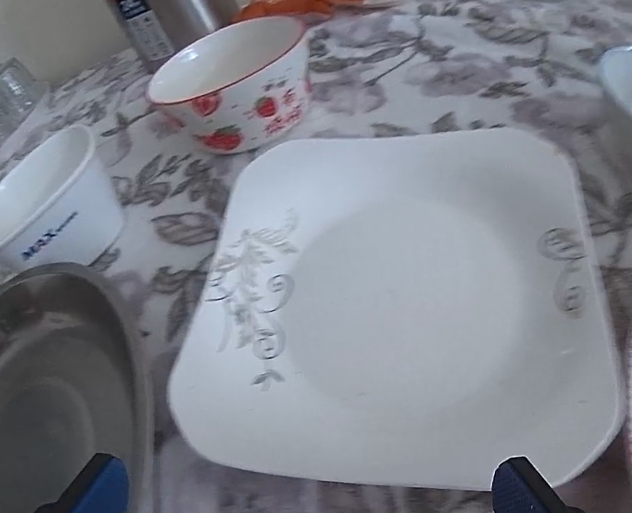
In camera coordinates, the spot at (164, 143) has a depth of 34 cm.
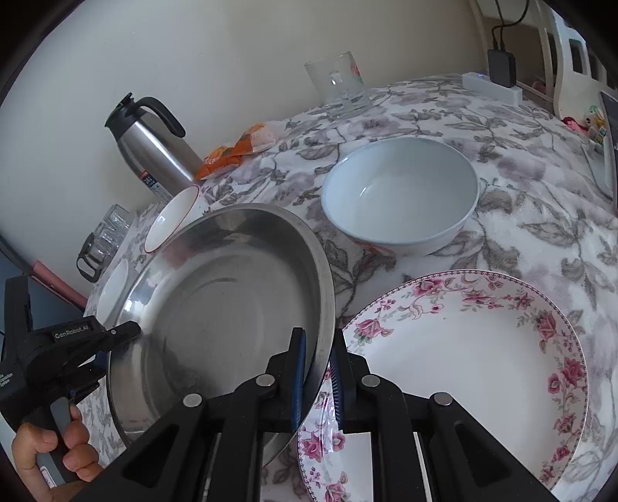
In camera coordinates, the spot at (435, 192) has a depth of 16 cm.
